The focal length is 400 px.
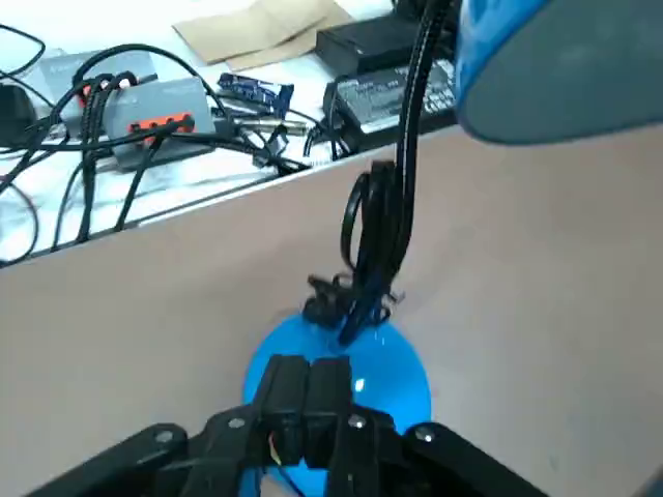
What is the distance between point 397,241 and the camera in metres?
0.19

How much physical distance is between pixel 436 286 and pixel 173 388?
231 mm

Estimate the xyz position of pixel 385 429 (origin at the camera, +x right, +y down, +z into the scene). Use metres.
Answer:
(0.013, 0.046, 0.105)

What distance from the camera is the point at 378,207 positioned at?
0.18 m

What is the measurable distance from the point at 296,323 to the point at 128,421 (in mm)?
131

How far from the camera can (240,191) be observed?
0.38 m

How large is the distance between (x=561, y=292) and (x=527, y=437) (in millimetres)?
146

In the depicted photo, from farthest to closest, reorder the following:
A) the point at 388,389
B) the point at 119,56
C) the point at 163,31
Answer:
the point at 163,31, the point at 119,56, the point at 388,389

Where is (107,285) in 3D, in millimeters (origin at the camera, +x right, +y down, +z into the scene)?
(-177, 25, 310)

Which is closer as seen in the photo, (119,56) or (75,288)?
(75,288)

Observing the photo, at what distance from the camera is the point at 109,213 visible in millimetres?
348

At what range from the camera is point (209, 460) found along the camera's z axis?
85mm

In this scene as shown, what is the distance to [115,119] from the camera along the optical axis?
1.172 feet

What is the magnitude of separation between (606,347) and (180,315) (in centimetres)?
37.3

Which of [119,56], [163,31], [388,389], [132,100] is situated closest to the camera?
[388,389]

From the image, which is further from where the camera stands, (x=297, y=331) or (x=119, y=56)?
(x=119, y=56)

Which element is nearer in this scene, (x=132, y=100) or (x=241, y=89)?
(x=132, y=100)

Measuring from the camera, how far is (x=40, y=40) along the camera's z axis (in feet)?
1.41

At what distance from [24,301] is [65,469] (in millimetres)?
125

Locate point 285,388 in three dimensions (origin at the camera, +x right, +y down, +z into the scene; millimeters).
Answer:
(-15, 41, 121)

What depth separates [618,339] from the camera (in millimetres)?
369

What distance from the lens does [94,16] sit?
0.46m

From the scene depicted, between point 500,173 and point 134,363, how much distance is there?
407 mm
